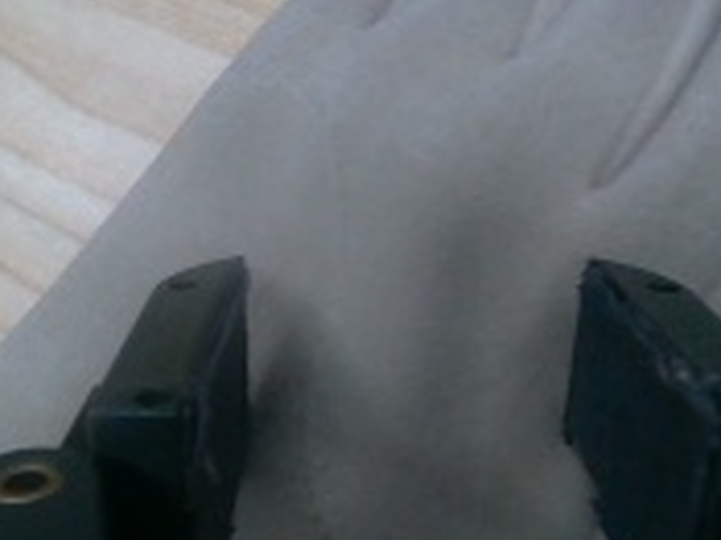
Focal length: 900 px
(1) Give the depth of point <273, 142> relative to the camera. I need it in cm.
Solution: The depth is 11.1 cm.
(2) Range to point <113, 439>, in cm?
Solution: Around 6.7 cm.
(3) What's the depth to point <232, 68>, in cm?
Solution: It's roughly 13.7 cm from the lens.
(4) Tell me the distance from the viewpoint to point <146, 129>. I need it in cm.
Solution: That's 13.7 cm.
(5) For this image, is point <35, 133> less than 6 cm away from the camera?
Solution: Nope.
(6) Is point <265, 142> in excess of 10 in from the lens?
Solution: Nope.
